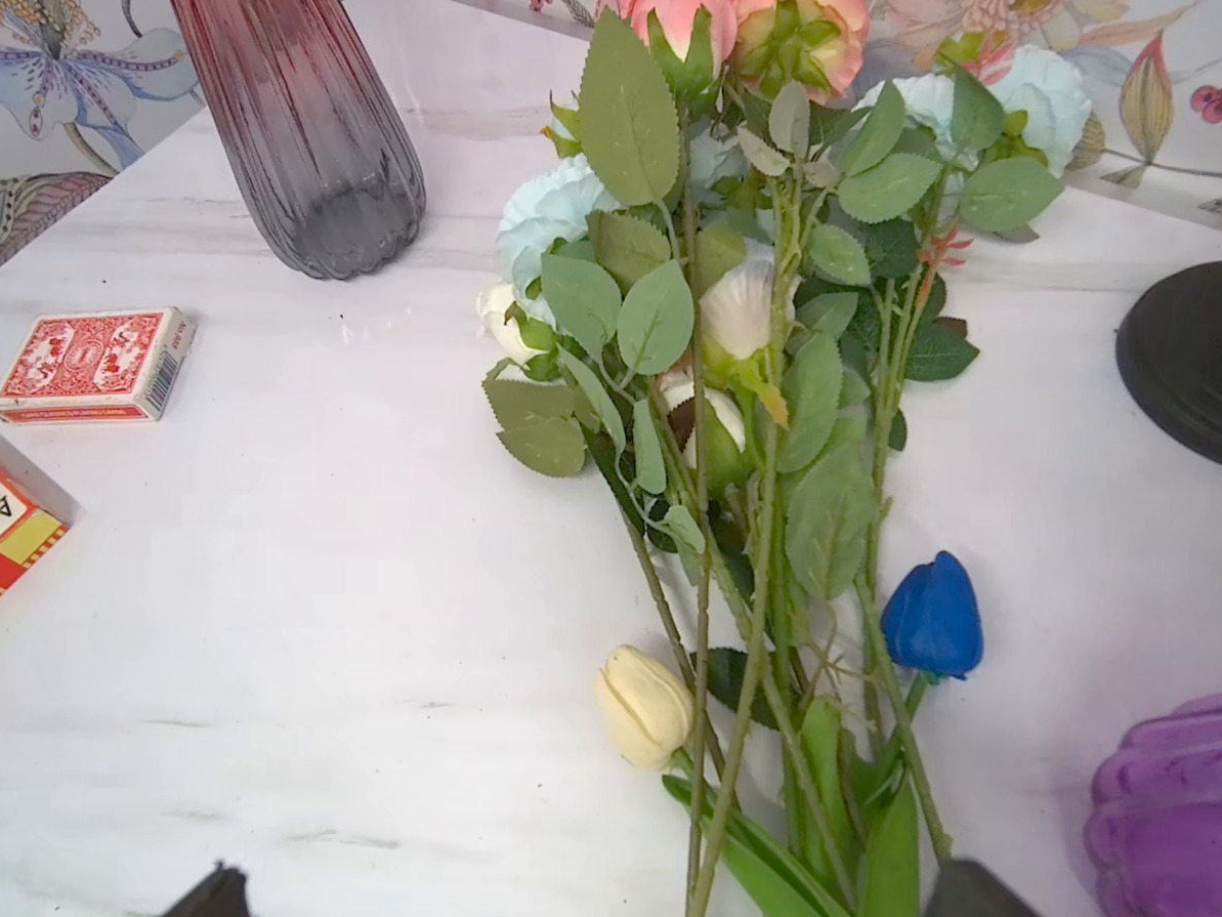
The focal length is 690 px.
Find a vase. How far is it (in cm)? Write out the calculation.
Location: (311, 132)
Opposite edges: (216, 122), (371, 64)
Size in the image = sqrt((371 - 216)**2 + (122 - 64)**2) = 165 px
Real size ~ 8.4 cm
Distance = focal length * real size / size in the image = 690 * 8.4 / 165 = 35.1 cm
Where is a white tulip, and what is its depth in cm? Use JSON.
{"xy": [496, 299], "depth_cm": 35.0}
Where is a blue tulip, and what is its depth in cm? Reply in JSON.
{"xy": [932, 627], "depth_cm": 25.3}
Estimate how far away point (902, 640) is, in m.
0.260
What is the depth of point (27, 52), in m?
0.488
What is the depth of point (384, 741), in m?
0.290
